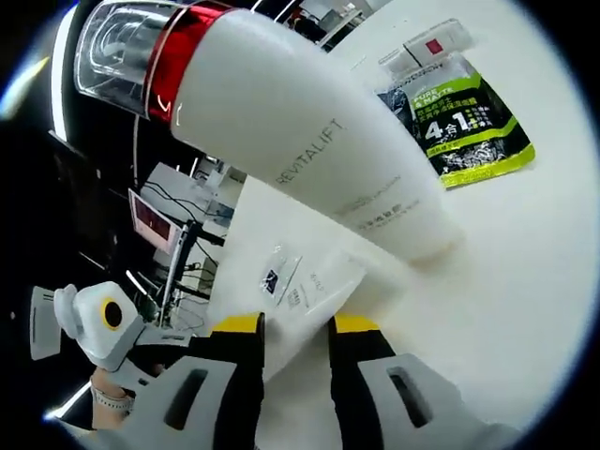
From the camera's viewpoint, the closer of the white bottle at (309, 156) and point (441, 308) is the white bottle at (309, 156).
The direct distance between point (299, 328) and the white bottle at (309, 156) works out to 14 cm.
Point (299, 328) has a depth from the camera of 15 cm.
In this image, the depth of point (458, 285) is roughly 7 cm.
